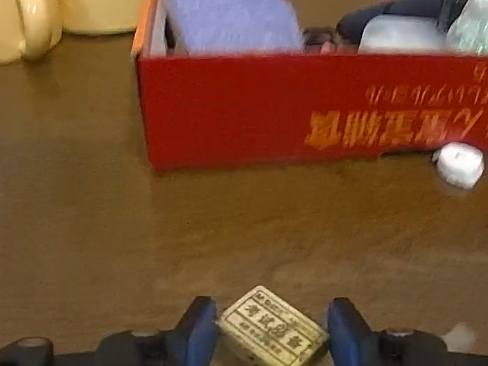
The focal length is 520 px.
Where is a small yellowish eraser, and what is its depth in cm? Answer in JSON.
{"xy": [273, 337], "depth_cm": 14.8}
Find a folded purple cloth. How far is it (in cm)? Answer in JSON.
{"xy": [233, 21], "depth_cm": 34.5}
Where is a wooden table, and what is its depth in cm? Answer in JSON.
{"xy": [1, 219], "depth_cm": 24.9}
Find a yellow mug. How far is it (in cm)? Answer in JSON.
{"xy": [12, 14], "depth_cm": 39.9}
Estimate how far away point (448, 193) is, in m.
0.279
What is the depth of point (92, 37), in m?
0.473
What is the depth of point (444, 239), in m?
0.248
